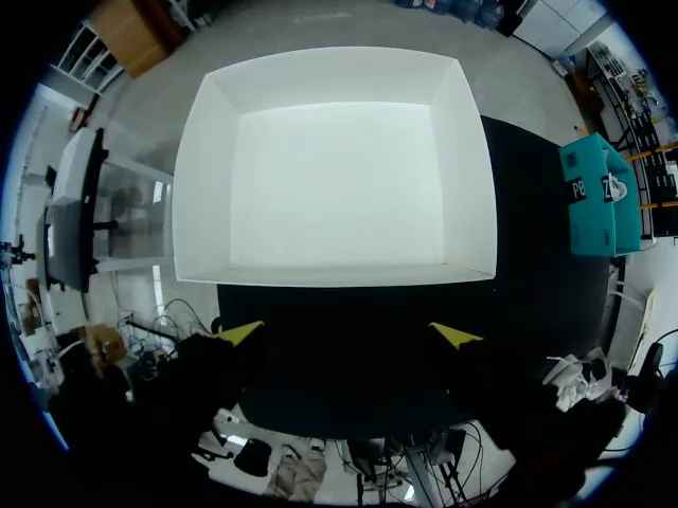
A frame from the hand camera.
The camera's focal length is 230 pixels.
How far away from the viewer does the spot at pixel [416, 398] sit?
It's about 358 mm away.
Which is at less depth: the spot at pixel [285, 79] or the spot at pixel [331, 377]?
Should be the spot at pixel [285, 79].
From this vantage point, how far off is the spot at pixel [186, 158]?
The spot at pixel [186, 158] sits about 225 mm away.
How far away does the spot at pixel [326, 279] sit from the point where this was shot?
That's 247 mm.
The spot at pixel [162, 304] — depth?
Close to 1148 mm.
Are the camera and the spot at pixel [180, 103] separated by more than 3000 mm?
No.
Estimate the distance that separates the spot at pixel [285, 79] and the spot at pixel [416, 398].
Straight line: 631 mm.
